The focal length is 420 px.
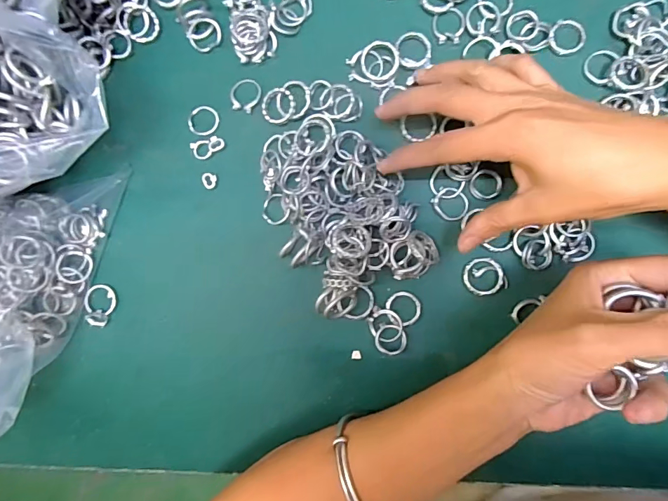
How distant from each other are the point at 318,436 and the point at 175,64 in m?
0.27

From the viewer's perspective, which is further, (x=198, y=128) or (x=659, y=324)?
(x=198, y=128)

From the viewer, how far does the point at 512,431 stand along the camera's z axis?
0.703 feet

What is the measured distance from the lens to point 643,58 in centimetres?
26.1

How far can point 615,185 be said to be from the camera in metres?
0.19

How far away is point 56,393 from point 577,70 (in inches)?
16.42

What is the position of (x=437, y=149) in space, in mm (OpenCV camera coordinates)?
(56, -54, 225)

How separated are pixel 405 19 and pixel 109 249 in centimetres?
26.0

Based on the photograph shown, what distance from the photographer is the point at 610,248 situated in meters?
0.27

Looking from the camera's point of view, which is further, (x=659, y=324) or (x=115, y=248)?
(x=115, y=248)

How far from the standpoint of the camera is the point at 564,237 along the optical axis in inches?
10.55

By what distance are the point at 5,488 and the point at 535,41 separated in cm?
143.7

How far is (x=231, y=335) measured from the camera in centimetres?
29.8

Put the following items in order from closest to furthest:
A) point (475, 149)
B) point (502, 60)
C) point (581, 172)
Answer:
point (581, 172), point (475, 149), point (502, 60)

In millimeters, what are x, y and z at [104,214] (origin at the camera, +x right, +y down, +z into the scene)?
(-161, -25, 299)

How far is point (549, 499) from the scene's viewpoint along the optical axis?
25.7 cm

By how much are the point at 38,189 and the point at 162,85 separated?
0.11m

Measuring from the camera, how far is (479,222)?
9.53 inches

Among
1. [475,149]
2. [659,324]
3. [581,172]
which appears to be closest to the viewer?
[659,324]

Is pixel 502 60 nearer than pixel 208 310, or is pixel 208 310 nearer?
pixel 502 60

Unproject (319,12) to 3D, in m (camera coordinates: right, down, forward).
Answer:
(-0.010, -0.163, 0.289)

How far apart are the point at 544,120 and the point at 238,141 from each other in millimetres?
192

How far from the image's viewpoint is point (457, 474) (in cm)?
22.6
